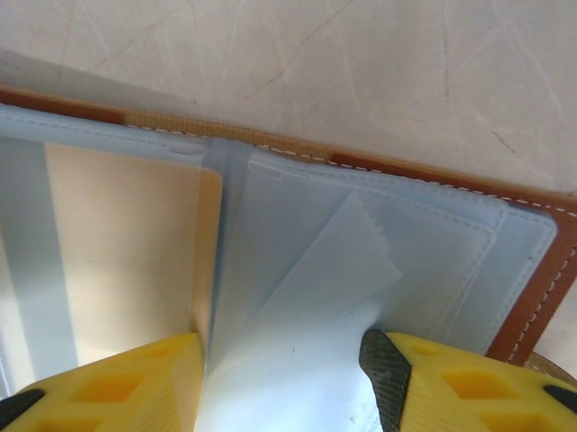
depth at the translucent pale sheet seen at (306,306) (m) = 0.081
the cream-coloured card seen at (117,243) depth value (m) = 0.079
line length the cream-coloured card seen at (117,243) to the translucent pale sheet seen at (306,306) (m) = 0.045
